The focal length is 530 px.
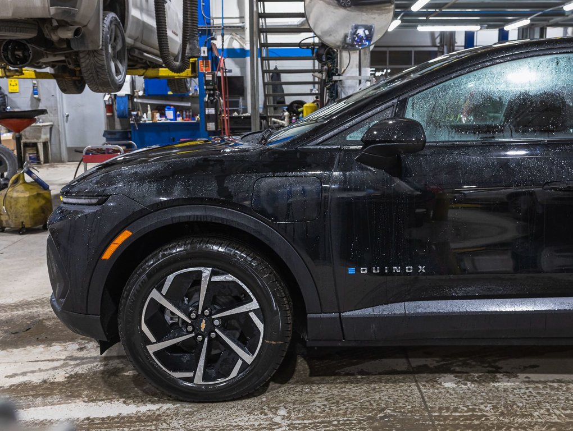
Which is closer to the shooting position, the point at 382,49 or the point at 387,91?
the point at 387,91

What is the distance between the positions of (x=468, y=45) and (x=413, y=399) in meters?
15.2

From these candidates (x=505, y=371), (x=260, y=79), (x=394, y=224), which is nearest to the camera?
(x=394, y=224)

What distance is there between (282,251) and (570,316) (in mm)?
1254

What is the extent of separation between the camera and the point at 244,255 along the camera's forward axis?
7.39 feet

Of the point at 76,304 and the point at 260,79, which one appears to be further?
the point at 260,79

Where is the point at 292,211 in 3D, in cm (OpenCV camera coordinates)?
(3, -2, 222)

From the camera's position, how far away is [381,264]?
223cm

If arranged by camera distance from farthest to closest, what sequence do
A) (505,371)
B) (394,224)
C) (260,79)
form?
(260,79) > (505,371) > (394,224)

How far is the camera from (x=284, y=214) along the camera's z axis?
222 cm

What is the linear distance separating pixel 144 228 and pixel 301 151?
766 mm

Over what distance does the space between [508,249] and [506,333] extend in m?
0.37

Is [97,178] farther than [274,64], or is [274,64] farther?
[274,64]

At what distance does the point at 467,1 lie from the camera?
34.9 ft

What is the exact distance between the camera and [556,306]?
2238 millimetres

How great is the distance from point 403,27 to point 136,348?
1344 cm

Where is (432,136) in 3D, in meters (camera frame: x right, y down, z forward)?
(0.64, -0.35, 2.30)

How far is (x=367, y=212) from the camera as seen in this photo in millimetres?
2219

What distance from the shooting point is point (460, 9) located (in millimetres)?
11406

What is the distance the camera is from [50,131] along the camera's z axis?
1473 cm

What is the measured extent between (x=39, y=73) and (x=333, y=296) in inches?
324

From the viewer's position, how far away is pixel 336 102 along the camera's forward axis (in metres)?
3.09

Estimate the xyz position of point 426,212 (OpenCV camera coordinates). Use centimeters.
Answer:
(59, -1, 221)
